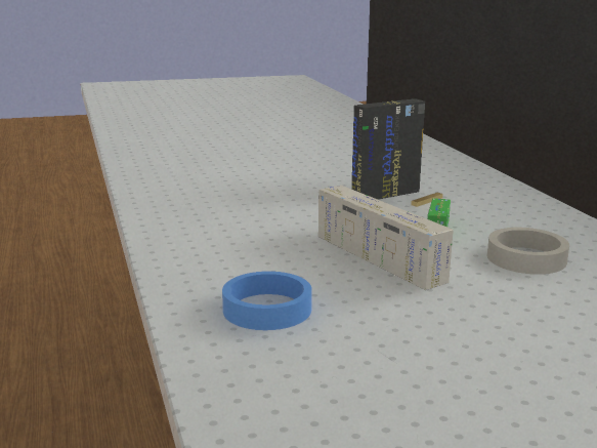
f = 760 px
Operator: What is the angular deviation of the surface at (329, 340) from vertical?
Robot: ~90 degrees
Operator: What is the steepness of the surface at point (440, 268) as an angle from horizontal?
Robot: ~90 degrees
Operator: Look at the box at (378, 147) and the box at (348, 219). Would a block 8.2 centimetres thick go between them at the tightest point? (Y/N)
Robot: Y
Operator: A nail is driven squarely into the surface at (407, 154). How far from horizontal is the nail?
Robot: ~0 degrees
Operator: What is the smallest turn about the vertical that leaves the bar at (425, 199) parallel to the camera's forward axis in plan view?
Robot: ~47 degrees
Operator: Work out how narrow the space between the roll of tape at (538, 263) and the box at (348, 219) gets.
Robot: ~8.5 centimetres
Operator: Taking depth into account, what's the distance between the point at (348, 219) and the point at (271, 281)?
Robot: ~15.7 centimetres
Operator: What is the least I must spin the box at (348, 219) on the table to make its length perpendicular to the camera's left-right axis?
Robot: ~35 degrees
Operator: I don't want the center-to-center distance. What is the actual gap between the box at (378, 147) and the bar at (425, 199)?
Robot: ~3.3 centimetres
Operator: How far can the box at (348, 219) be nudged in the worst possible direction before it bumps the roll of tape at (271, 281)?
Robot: ~12.4 centimetres
